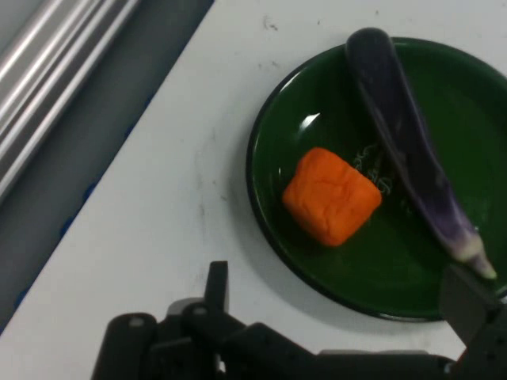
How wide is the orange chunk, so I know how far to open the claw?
0.058 metres.
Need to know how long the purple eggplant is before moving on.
0.188 metres.
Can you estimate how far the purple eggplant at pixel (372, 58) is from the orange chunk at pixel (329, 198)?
0.117 metres.
